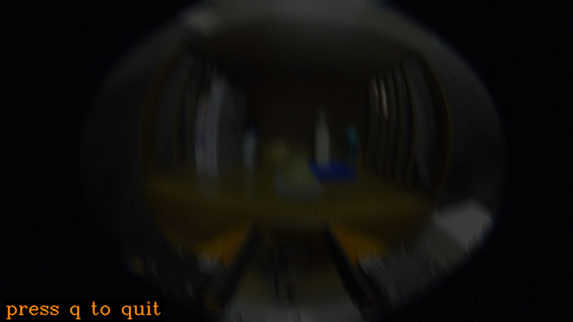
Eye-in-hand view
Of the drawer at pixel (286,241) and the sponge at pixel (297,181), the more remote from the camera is the sponge.
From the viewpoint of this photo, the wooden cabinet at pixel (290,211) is 173 millimetres away.
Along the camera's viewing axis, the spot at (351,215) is 167 millimetres out.
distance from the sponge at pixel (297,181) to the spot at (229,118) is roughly 260 millimetres
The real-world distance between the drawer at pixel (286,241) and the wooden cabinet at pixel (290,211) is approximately 45 millimetres.
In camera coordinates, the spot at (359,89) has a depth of 439 millimetres.
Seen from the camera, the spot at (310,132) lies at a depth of 489 millimetres.
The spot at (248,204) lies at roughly 184 millimetres from the camera.
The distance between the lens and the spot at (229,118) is 332 millimetres.
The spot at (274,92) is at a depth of 463 millimetres.
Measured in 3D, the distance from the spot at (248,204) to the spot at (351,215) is 136 millimetres.
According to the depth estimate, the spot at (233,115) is 353 millimetres from the camera.
